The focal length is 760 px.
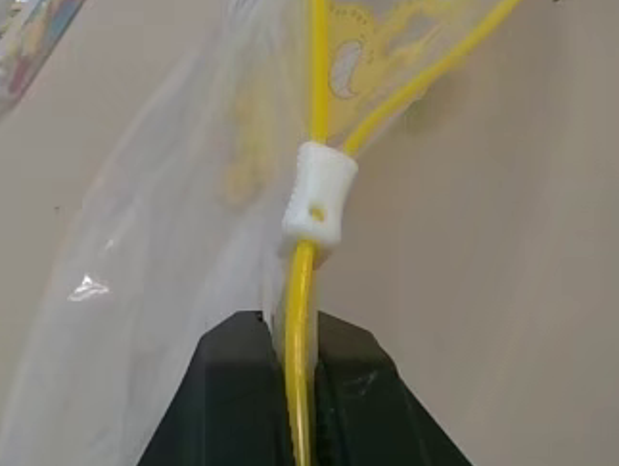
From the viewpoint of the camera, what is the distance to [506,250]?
0.480 feet

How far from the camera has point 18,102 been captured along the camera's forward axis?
1.137 ft

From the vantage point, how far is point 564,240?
0.142 meters

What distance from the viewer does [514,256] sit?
0.476ft

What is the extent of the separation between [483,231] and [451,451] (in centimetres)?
8.7

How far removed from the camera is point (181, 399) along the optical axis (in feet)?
0.234

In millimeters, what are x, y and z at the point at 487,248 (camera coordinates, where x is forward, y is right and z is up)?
(148, 33, -3)

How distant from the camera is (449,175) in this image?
0.526ft

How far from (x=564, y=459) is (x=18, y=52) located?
1.051 feet

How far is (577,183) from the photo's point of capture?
146mm

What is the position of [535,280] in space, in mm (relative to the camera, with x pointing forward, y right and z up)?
(140, 40, -9)

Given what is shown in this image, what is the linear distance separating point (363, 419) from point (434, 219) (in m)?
0.092

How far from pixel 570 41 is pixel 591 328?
0.063 meters

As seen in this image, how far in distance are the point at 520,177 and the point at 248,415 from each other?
100 millimetres

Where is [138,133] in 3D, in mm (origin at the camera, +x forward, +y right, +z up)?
(228, -52, 30)

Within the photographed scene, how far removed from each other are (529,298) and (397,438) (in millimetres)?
77

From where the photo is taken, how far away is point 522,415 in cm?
12.8

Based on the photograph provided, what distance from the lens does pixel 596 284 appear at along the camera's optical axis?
0.134 meters
